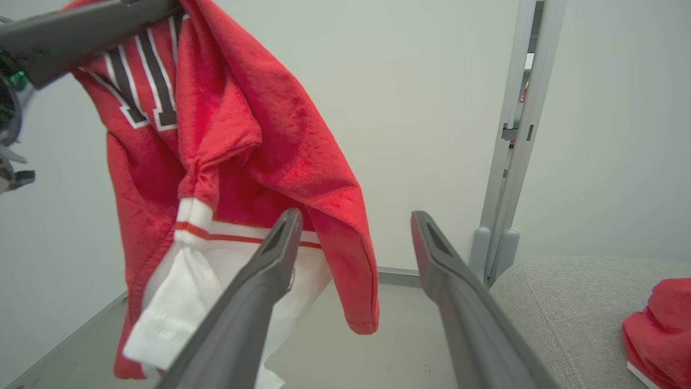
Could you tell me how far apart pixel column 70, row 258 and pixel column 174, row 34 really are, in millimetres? Looks like 688 millimetres.
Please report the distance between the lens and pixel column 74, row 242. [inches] Pixel column 74, row 242 sits about 22.6 inches away.
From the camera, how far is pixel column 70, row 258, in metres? The camera is 0.571 metres from pixel column 70, row 258.
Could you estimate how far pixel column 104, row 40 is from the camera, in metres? Estimated at 0.135 metres.
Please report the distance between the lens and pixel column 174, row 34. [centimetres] Roughly 15.5 centimetres.
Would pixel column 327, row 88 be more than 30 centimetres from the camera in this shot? yes
